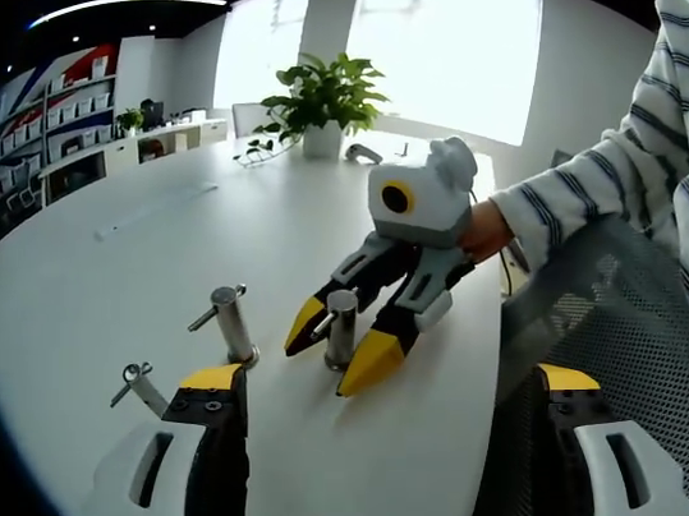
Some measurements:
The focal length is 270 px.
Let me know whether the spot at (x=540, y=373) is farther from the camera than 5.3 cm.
Yes.
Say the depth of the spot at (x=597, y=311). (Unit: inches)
Somewhere near 5.9 in.
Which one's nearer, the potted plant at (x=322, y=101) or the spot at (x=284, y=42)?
Closer: the potted plant at (x=322, y=101)
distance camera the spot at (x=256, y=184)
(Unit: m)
That's 0.563 m.
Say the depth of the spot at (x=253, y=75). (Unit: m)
2.899 m from the camera.
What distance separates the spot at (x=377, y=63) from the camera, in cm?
Approximately 211.0 cm.
